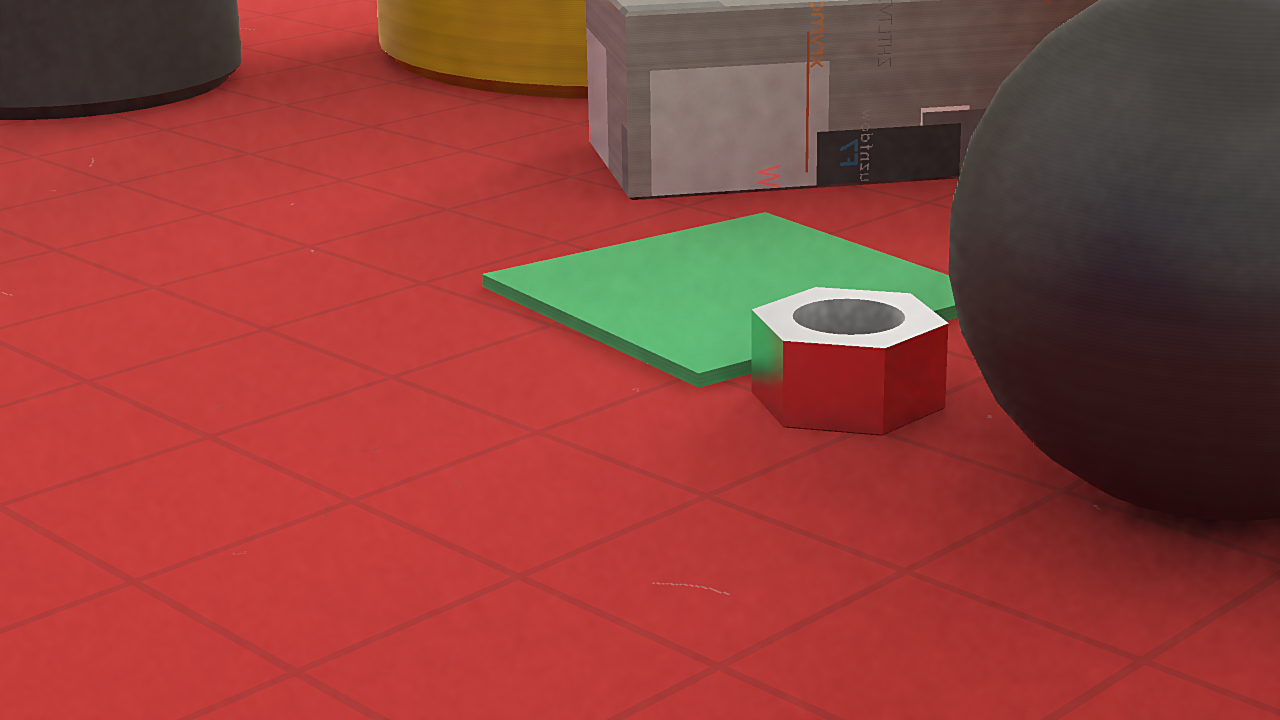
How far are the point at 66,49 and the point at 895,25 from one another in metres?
0.20

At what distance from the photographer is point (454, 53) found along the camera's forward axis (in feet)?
1.70

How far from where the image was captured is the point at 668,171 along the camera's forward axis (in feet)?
1.39

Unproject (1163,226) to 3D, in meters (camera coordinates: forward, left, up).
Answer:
(0.236, -0.059, 0.015)

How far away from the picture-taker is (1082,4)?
427mm

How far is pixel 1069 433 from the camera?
0.836 ft

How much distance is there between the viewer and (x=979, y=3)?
423 mm

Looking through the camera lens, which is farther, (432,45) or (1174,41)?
(432,45)

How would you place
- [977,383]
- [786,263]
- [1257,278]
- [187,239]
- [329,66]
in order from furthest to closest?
[329,66] > [187,239] > [786,263] > [977,383] > [1257,278]

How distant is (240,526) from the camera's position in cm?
27.6

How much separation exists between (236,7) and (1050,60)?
32.4 cm

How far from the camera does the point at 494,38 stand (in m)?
0.51

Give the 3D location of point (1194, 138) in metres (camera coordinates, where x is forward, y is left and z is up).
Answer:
(0.236, -0.063, 0.025)

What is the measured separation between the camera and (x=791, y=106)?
0.42 m

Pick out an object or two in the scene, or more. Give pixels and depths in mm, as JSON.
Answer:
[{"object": "tile", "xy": [705, 289], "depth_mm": 360}]

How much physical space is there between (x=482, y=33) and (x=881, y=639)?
0.30 metres

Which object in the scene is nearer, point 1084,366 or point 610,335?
point 1084,366

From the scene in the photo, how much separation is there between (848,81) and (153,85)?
180 millimetres
